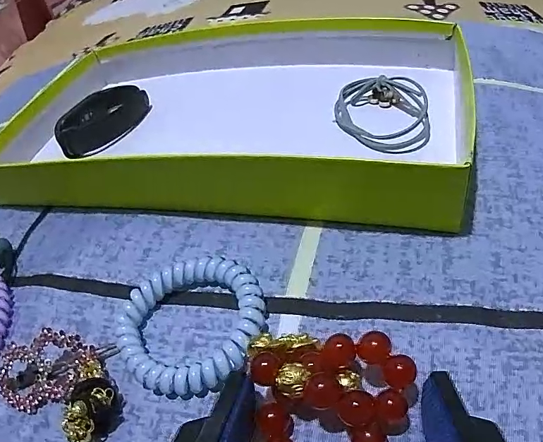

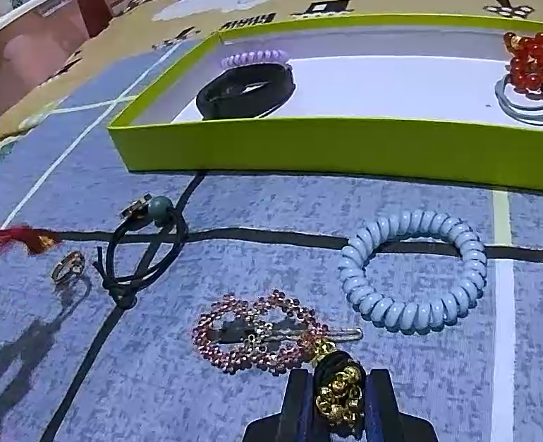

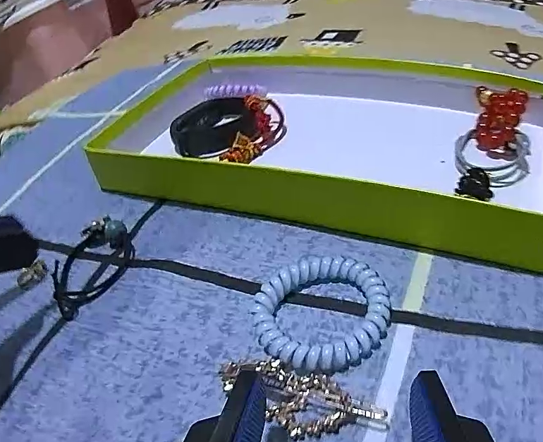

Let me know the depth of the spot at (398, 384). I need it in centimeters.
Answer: ~13.8 cm
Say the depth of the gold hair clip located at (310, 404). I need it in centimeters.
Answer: ~13.8 cm
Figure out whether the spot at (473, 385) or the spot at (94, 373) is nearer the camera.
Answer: the spot at (473, 385)
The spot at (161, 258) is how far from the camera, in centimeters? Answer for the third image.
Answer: ~21.2 cm
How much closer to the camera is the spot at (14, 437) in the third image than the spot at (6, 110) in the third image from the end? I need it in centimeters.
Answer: 23.1 cm
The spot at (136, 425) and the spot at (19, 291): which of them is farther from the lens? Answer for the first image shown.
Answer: the spot at (19, 291)
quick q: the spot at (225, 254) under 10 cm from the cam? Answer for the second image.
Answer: no
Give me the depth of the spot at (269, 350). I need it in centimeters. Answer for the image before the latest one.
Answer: ~14.2 cm
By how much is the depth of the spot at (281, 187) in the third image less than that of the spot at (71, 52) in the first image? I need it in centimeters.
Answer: 48.9 cm
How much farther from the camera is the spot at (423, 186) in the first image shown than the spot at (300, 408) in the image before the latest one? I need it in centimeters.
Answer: 4.9 cm
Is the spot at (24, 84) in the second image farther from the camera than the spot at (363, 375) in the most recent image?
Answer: yes
